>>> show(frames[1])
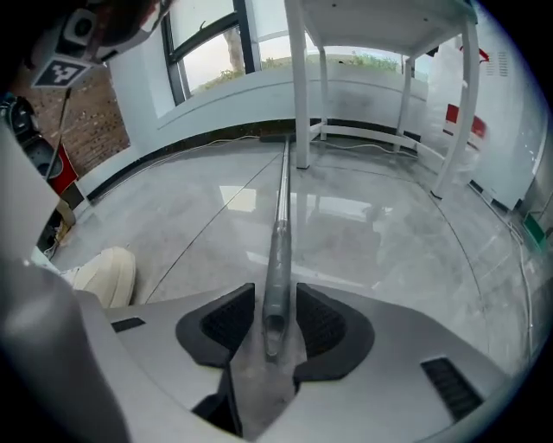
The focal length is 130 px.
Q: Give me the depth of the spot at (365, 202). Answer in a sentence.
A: In this image, the depth of the spot at (365, 202) is roughly 21 centimetres.
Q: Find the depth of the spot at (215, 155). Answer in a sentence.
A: The range from the camera to the spot at (215, 155) is 57 centimetres.
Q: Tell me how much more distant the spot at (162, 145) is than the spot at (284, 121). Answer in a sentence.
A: The camera's distance to the spot at (162, 145) is greater than its distance to the spot at (284, 121) by 38 centimetres.
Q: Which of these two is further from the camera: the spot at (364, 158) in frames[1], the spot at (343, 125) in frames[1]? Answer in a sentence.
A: Ranking the spot at (364, 158) in frames[1] and the spot at (343, 125) in frames[1] by depth, the farther comes out as the spot at (343, 125) in frames[1].
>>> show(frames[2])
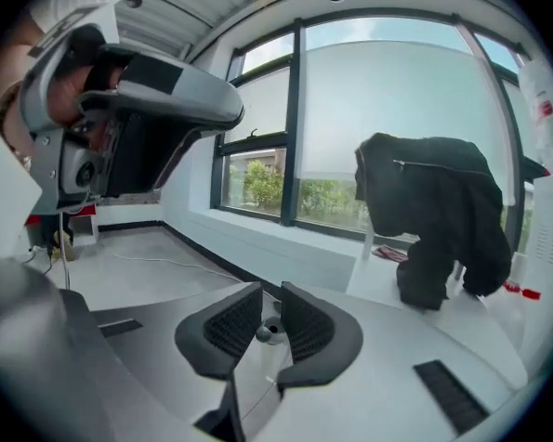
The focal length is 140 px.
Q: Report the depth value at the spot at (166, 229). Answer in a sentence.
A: The distance between the lens and the spot at (166, 229) is 170 centimetres.
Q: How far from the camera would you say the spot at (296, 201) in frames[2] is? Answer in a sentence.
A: From the lens, the spot at (296, 201) in frames[2] is about 104 centimetres away.
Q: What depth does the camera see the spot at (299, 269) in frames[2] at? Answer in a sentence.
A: The distance from the camera to the spot at (299, 269) in frames[2] comes out to 72 centimetres.
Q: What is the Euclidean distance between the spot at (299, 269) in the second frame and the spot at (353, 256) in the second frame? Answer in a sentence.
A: A straight line from the spot at (299, 269) in the second frame to the spot at (353, 256) in the second frame would be 28 centimetres long.
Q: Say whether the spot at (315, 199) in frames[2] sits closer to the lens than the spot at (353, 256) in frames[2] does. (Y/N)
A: N
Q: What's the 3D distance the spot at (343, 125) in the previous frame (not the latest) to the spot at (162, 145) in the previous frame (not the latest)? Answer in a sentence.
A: Between the spot at (343, 125) in the previous frame (not the latest) and the spot at (162, 145) in the previous frame (not the latest), the distance is 168 centimetres.
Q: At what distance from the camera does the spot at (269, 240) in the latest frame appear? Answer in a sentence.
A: The distance between the lens and the spot at (269, 240) in the latest frame is 80 centimetres.
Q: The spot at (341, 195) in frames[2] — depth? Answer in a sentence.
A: Measured from the camera, the spot at (341, 195) in frames[2] is 90 centimetres away.
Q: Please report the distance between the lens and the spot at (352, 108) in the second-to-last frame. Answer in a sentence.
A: The spot at (352, 108) in the second-to-last frame has a depth from the camera of 47 centimetres.
